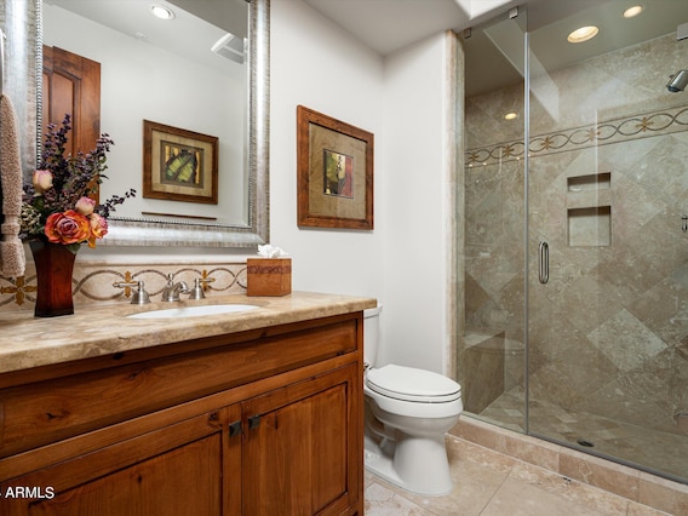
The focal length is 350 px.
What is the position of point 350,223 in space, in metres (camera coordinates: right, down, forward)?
(0.04, -0.20, 2.01)

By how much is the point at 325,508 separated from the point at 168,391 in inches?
26.3

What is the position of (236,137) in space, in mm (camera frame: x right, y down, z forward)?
(-454, -513, 1520)

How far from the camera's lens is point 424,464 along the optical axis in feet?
5.01

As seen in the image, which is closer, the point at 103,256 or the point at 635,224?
the point at 103,256

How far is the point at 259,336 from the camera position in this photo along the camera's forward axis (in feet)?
3.05

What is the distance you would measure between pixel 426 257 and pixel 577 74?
1478 mm

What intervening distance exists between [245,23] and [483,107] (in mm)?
1438

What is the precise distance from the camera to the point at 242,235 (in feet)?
4.98

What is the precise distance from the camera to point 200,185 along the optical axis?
1.41m

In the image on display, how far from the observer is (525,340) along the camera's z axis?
2.05 meters

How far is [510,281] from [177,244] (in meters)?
1.80

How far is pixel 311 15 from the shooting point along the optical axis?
1.82 meters

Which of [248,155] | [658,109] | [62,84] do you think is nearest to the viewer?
[62,84]

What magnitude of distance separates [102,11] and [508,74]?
6.56 feet

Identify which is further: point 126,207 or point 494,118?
point 494,118

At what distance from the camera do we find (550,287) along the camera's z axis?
2257mm

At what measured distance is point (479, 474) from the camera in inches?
65.0

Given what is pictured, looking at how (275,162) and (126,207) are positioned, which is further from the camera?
(275,162)

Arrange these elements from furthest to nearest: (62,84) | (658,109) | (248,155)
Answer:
(658,109) → (248,155) → (62,84)

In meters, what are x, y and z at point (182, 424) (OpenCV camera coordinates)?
(-0.36, 0.37, 0.79)

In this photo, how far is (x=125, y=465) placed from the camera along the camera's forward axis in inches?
28.1

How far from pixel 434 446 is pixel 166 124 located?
1.70m
